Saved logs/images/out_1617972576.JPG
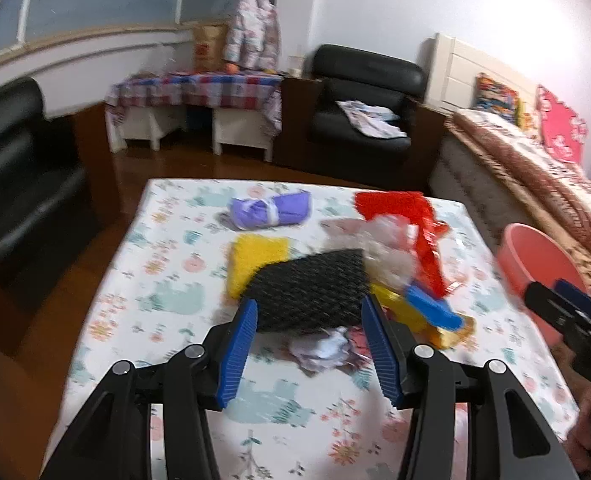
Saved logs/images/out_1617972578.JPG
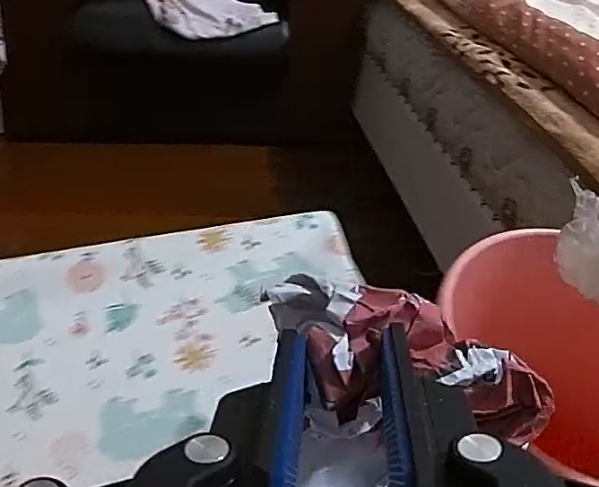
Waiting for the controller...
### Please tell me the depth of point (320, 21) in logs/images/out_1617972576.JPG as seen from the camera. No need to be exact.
Roughly 142 centimetres.

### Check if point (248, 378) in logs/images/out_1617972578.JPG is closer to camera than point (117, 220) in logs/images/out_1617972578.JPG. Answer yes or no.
yes

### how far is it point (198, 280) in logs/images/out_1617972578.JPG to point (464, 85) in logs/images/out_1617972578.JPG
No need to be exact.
I'd say 70 centimetres.

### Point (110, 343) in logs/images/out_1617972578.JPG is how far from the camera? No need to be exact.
Point (110, 343) in logs/images/out_1617972578.JPG sits about 30 centimetres away.

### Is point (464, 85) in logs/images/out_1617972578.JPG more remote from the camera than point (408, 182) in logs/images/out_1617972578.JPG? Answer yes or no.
no

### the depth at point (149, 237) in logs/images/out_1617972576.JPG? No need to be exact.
Maybe 27 centimetres.

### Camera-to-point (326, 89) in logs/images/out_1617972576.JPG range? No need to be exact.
Approximately 150 centimetres.

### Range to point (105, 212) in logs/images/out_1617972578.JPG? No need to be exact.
It's about 117 centimetres away.

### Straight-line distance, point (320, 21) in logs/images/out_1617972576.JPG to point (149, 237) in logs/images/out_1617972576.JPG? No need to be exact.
Estimated: 201 centimetres.

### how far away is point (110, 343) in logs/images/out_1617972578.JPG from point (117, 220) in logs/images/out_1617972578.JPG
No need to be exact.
It's about 91 centimetres.

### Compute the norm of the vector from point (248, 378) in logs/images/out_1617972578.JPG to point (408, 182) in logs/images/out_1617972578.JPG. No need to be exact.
approx 88 centimetres

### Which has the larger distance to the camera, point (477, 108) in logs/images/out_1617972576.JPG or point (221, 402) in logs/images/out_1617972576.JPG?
The more distant is point (477, 108) in logs/images/out_1617972576.JPG.

